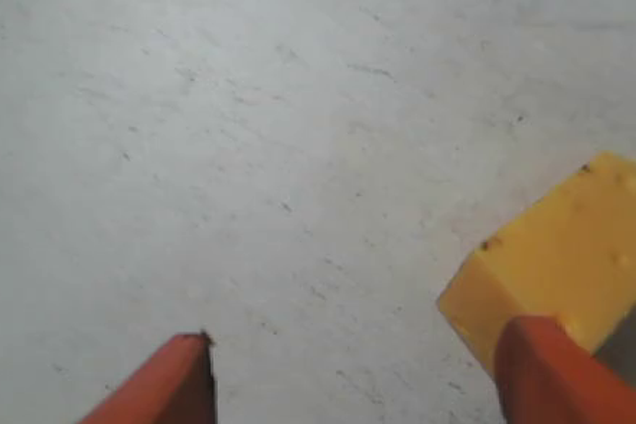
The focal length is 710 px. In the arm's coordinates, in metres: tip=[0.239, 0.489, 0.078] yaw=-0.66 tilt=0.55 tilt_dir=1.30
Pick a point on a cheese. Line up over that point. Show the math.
Cheese: at (576, 248)
Where the gripper would land: (423, 350)
Offset right in the picture ≈ 0.040 m
Offset up in the picture ≈ 0.027 m
Picture right, in the arm's axes = (cos(yaw), sin(yaw)) = (cos(-0.66), sin(-0.66)) = (0.790, -0.613)
Picture up, in the arm's axes = (-sin(yaw), cos(yaw)) = (0.613, 0.790)
Move = offset right * picture right + offset up * picture up = 0.040 * (0.790, -0.613) + 0.027 * (0.613, 0.790) = (0.048, -0.003) m
New position = tip + move = (0.239, 0.489) + (0.048, -0.003) = (0.287, 0.486) m
Length of the move = sqrt(0.048^2 + (-0.003)^2) = 0.048 m
Lined up already (within 0.02 m)? 0.048 >= 0.02, so no
